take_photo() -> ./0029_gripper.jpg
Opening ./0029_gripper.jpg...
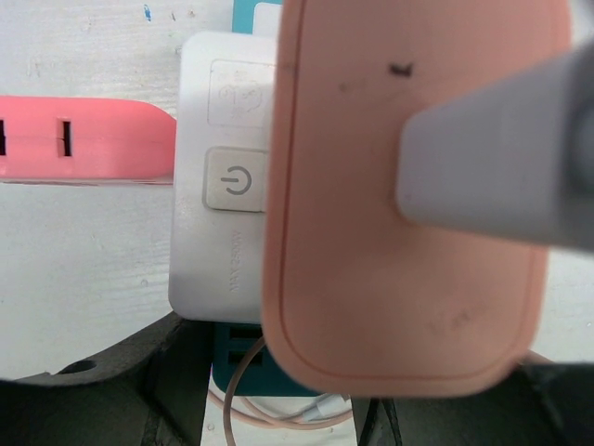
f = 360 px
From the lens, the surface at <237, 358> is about 11.5 cm away.
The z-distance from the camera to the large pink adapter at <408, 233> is 5.2 cm.
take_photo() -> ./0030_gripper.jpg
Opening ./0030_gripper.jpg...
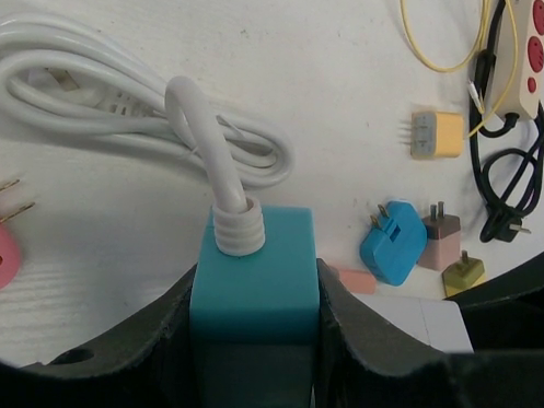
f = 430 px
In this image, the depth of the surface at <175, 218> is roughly 26.0 cm.
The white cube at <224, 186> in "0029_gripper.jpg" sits 7.7 cm from the camera.
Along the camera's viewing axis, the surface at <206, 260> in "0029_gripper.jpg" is 7.9 cm out.
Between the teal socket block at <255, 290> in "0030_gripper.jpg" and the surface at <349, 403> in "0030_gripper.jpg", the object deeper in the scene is the teal socket block at <255, 290> in "0030_gripper.jpg".
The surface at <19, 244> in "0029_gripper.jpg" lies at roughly 16.5 cm from the camera.
